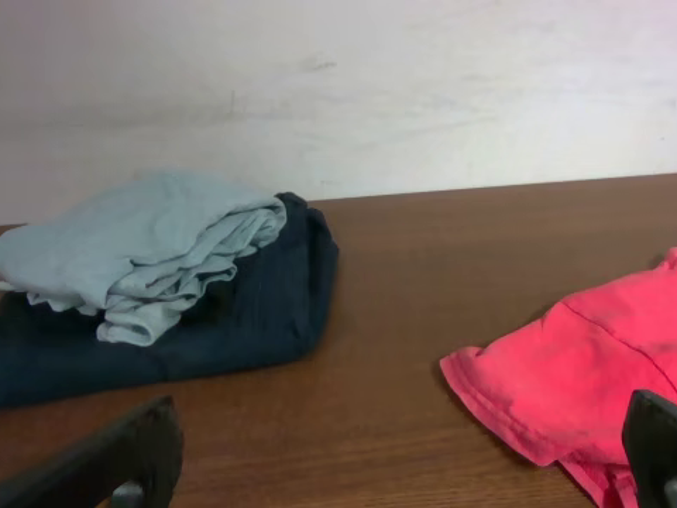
Is the grey garment seen at column 127, row 256 at a distance of more than 20cm from the gripper's fingertips, in a straight line? Yes or no?

Yes

Can you tell me which way the gripper should slide sideways to avoid the dark cloth seen at column 33, row 359?

Right

Assuming the dark cloth seen at column 33, row 359 stays put, should the grey garment seen at column 127, row 256 be carried down or up in the picture to reach it?

Down

